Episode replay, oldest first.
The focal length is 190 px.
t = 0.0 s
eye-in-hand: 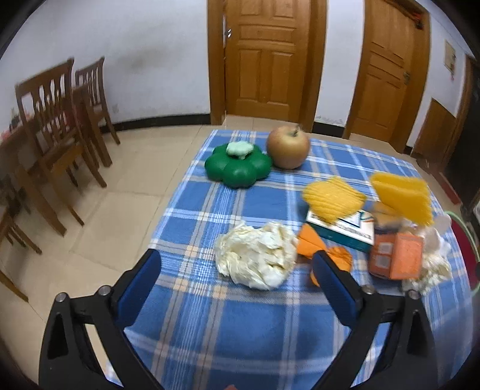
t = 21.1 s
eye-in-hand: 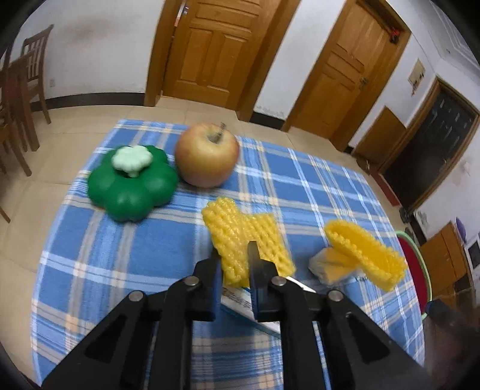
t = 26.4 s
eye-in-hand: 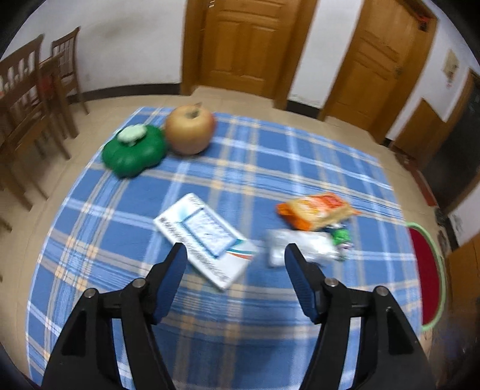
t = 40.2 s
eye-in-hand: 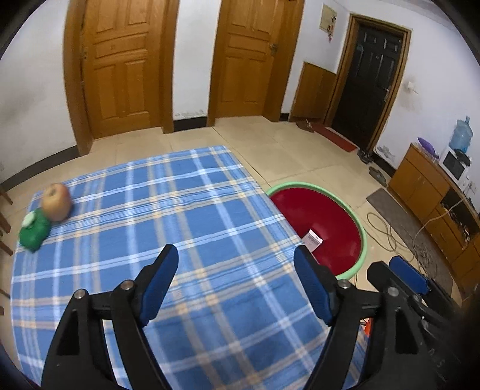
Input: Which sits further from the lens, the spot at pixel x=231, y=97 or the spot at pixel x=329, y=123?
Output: The spot at pixel x=329, y=123
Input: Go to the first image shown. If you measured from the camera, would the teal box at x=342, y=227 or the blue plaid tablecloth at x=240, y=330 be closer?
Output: The blue plaid tablecloth
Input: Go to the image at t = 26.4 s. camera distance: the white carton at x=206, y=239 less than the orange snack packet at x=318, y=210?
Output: Yes
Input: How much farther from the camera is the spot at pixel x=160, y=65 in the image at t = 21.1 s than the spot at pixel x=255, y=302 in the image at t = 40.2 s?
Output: 37.7 inches
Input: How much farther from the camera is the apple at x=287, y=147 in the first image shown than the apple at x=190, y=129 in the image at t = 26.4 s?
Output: 1.8 inches
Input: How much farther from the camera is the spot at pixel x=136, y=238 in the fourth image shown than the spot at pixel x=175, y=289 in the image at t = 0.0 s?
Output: 3.5 inches
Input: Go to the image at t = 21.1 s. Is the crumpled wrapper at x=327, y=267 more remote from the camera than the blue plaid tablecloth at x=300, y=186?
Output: No
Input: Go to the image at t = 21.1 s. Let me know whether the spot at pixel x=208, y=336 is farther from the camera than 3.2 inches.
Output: Yes
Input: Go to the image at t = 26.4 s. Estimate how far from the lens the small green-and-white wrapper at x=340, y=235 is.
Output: 7.1 inches
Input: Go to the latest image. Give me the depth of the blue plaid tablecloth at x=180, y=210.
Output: 11.4 inches
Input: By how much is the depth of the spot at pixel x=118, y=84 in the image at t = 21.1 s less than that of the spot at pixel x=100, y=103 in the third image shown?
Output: 8.2 inches
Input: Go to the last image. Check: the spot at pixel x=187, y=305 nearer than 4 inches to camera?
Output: No
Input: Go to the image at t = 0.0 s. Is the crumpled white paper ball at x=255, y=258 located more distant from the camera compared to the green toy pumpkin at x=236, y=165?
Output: No
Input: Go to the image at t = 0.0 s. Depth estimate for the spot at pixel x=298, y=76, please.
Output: 56.1 inches
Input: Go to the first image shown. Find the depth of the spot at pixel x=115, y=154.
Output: 55.0 inches
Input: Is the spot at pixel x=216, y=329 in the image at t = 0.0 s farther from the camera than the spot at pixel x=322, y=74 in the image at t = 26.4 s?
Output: No
